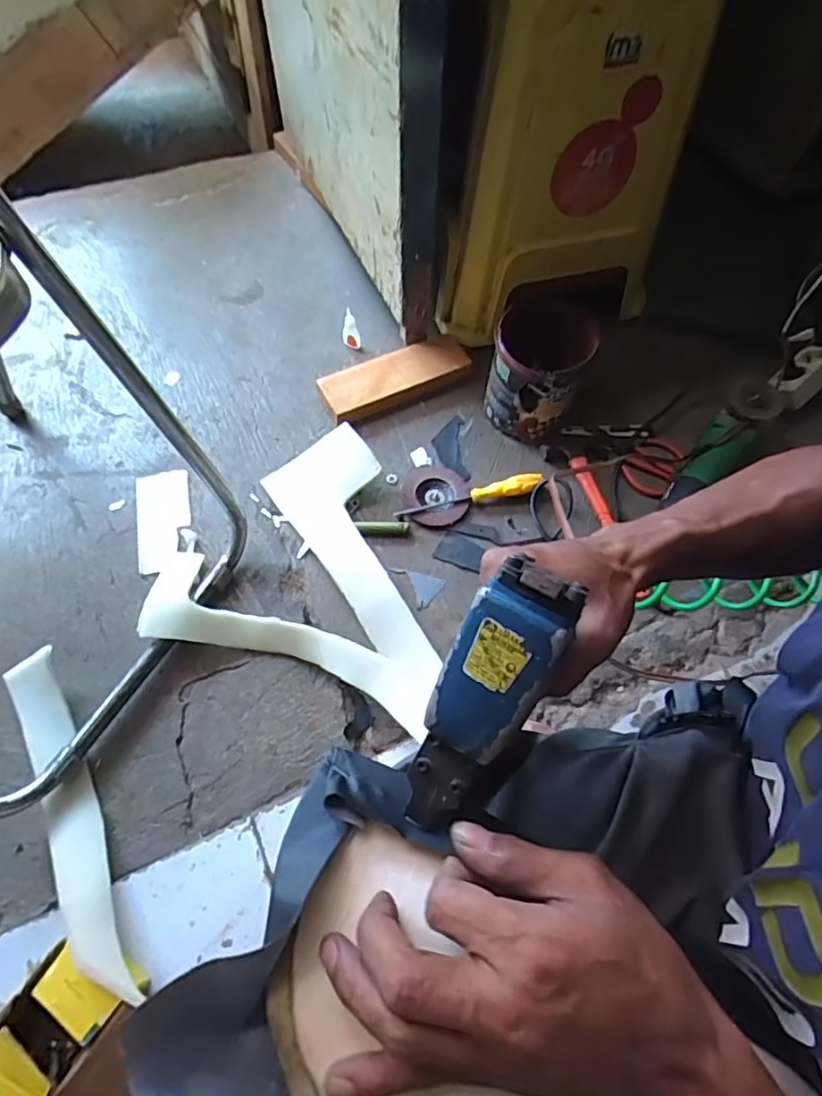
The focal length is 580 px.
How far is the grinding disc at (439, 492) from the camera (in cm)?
85.4
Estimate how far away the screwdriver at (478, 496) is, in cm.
83.6
